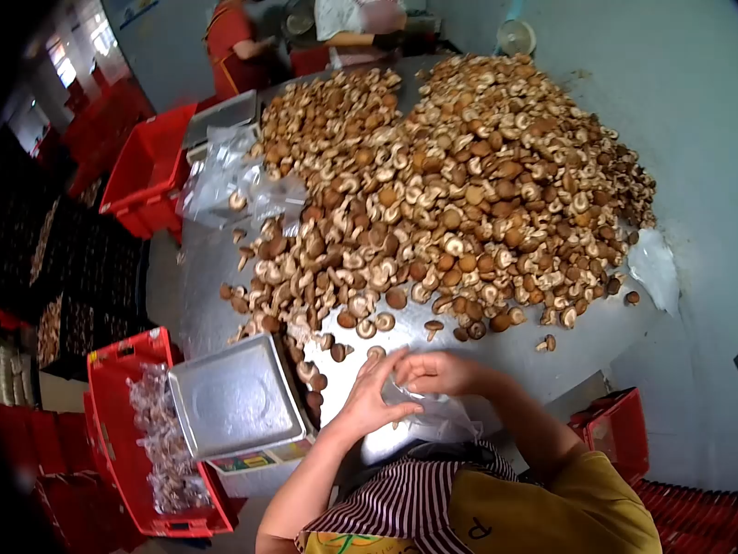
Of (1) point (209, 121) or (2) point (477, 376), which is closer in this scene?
(2) point (477, 376)

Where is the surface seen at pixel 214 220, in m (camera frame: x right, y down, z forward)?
(-0.522, -0.184, 0.835)

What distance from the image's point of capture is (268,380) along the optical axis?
1.859 feet

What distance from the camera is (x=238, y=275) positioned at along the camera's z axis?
76.8 cm

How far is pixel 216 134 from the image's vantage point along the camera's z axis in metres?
0.859

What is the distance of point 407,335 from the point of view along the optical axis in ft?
2.234

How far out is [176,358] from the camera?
0.678m

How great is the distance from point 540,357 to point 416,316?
13.93 inches

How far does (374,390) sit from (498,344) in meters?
0.430

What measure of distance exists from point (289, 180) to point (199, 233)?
13.89 inches

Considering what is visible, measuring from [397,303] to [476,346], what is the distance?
0.760ft

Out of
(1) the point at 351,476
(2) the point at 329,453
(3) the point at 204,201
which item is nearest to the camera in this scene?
(2) the point at 329,453

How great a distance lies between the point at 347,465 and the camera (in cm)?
56.6

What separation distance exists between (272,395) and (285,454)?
15.2 cm

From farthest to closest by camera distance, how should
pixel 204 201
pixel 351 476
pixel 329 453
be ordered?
pixel 204 201 → pixel 351 476 → pixel 329 453

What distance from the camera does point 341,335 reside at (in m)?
0.693

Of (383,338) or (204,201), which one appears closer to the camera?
(383,338)

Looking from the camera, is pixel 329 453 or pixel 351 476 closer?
pixel 329 453

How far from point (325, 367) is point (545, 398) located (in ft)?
1.869

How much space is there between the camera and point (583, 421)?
101.9 centimetres

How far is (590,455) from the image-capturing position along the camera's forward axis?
222mm

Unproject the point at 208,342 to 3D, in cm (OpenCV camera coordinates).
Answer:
(-46.6, 18.5, 70.5)

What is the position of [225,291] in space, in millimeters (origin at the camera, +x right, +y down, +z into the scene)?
(-406, 41, 727)
